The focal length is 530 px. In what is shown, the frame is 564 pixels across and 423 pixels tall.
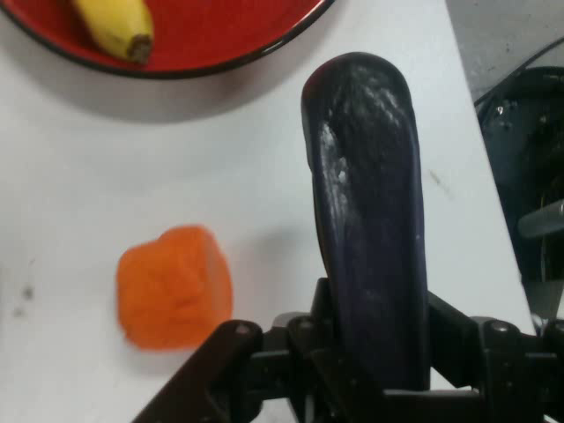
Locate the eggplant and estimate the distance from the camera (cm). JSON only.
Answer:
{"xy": [370, 229], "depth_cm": 15.2}

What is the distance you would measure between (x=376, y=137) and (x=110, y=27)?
19.0 centimetres

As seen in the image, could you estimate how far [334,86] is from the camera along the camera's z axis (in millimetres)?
152

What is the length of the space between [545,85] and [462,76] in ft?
1.927

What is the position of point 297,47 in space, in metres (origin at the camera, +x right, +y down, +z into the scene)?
(0.009, -0.101, 0.330)

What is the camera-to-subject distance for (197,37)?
0.326m

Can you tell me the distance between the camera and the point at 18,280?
0.308 meters

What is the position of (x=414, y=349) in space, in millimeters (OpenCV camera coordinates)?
(38, 40, 153)

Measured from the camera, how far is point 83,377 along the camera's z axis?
0.299 meters

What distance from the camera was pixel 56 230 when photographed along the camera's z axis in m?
0.312

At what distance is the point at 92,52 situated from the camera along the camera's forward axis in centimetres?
30.0

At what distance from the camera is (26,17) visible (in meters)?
0.296

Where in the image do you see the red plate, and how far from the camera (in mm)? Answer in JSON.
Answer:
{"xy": [211, 44], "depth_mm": 324}

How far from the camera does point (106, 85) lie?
0.326 m

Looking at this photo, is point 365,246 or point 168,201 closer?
point 365,246

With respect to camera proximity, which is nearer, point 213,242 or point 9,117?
point 213,242

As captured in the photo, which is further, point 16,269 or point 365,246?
point 16,269

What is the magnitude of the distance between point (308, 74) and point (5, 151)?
0.615 ft

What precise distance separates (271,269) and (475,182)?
0.131 metres
